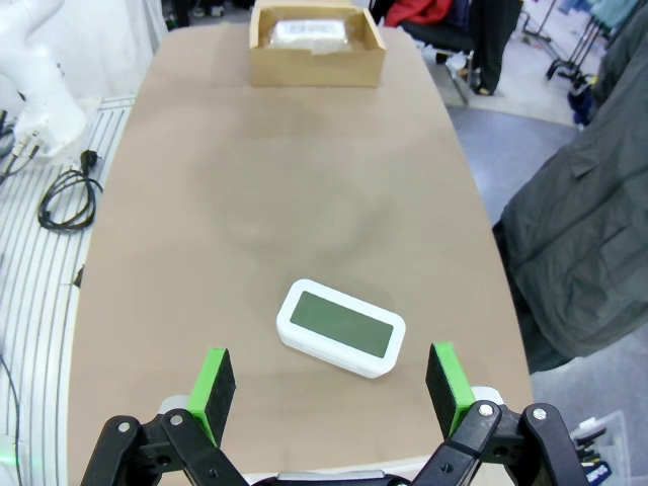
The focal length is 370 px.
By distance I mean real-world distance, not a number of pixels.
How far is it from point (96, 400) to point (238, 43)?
28.92 inches

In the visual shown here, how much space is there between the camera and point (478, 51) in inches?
78.08

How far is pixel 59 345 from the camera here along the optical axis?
1.654 feet

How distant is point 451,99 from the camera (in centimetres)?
214.0

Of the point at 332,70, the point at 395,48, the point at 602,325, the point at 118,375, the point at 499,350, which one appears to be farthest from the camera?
the point at 395,48

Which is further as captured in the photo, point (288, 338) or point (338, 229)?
point (338, 229)

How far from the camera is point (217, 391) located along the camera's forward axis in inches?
4.33

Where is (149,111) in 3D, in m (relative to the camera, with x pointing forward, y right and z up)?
(0.590, -0.319, 0.252)

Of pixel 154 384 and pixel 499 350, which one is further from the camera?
pixel 499 350

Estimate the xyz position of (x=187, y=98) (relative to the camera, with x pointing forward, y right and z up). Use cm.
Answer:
(61.1, -25.2, 27.9)

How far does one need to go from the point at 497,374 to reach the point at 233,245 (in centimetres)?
38.5

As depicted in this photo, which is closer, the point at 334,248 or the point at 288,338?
the point at 288,338

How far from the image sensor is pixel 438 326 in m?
0.447

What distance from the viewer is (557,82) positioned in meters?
2.558

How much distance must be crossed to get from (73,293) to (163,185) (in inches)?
10.63

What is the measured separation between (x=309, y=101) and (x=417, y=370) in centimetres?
48.1

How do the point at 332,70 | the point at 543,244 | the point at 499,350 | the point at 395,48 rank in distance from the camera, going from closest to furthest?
the point at 499,350 → the point at 543,244 → the point at 332,70 → the point at 395,48

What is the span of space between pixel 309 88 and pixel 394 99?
0.162m

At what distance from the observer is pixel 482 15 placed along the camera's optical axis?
176.7 cm

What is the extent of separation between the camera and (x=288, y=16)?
0.673 meters

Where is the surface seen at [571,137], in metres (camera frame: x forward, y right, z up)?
(2.183, 1.809, 0.824)

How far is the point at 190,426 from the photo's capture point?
3.34 inches

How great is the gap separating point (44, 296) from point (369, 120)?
0.678 metres
